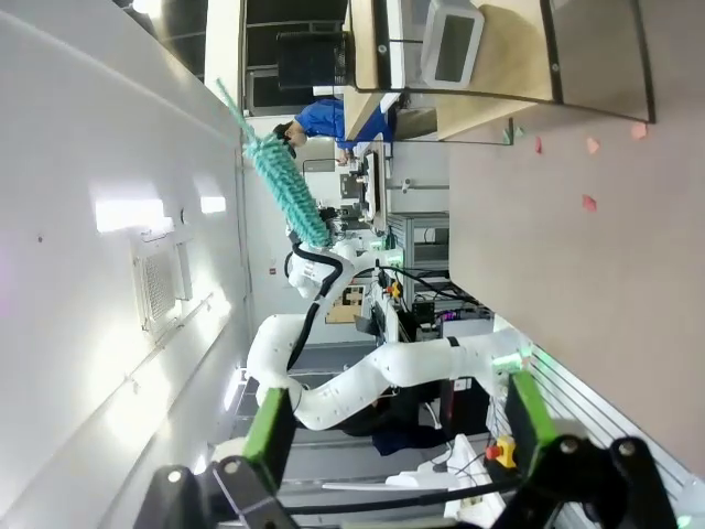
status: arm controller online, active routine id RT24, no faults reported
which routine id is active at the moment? RT24
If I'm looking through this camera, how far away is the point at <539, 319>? 0.66 m
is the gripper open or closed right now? it's open
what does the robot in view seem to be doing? a white robot arm seems to be holding a fluffy duster, probably for a dusting or cleaning task.
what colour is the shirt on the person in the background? the person's shirt is blue.
